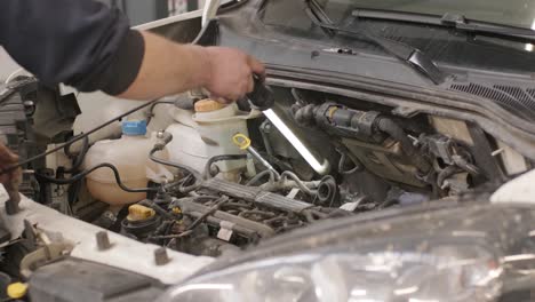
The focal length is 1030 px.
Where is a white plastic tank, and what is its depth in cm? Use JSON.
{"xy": [209, 136], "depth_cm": 199.0}
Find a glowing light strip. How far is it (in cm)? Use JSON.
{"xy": [296, 143], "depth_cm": 194.0}
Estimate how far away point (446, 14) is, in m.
1.780
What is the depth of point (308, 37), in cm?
191.6
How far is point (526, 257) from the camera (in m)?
1.325
